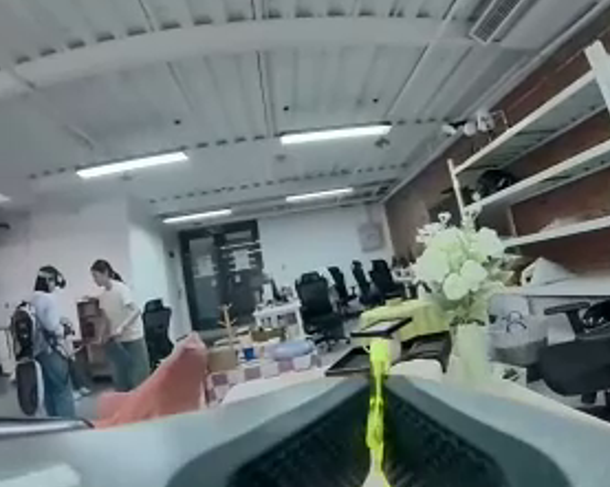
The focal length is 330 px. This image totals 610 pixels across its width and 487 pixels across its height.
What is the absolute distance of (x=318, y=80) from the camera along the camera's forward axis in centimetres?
301.6

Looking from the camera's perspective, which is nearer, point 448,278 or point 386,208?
point 448,278

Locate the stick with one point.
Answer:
(373,417)

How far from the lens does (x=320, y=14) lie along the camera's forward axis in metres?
2.14

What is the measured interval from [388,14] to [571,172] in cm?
189.7

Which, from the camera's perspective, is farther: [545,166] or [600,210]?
[545,166]

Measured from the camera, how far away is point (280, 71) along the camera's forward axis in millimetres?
2827

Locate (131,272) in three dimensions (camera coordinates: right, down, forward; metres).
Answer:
(-2.603, 0.447, 4.923)

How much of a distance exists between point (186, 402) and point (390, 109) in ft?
11.77

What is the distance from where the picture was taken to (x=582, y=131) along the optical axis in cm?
200.9

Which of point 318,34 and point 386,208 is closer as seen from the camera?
point 318,34

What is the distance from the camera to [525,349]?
1926mm

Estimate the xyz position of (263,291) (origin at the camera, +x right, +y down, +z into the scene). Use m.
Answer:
(-0.654, 0.749, 5.250)

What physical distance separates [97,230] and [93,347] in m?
1.78

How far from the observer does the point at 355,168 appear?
5.37 meters

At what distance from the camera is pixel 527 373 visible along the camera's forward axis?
1909mm

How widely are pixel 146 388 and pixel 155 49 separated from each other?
209.0cm

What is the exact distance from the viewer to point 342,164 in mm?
5313
